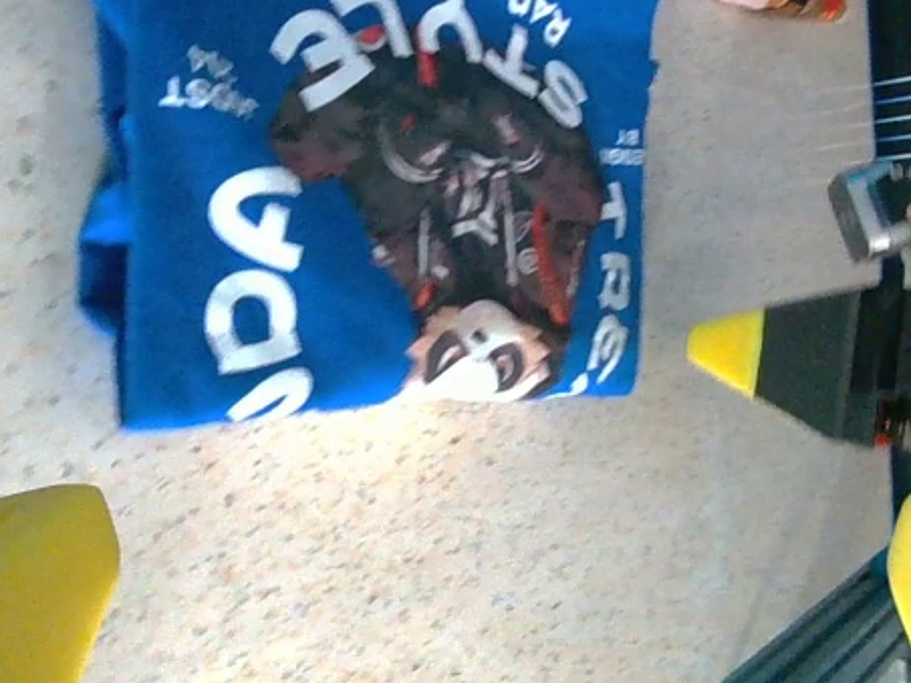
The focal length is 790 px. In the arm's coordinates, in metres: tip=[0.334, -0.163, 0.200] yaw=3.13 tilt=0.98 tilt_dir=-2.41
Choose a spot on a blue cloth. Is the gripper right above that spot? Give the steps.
Blue cloth: at (254, 285)
Spot straight below the gripper: (17, 418)
Offset right in the image ≈ 0.049 m
Offset up in the image ≈ 0.039 m
Image right, in the arm's axes = (cos(yaw), sin(yaw)) = (cos(3.13), sin(3.13)) = (-1.000, 0.012)
Image up, in the arm's axes = (-sin(yaw), cos(yaw)) = (-0.012, -1.000)
Move = offset right × image right + offset up × image up = 0.049 × (-1.000, 0.012) + 0.039 × (-0.012, -1.000) = (-0.049, -0.038) m
New position = tip + move = (0.334, -0.163) + (-0.049, -0.038) = (0.285, -0.201) m
Length of the move = √((-0.049)² + (-0.038)²) = 0.062 m
Lined up (within 0.02 m)? 0.062 ≥ 0.02, so no
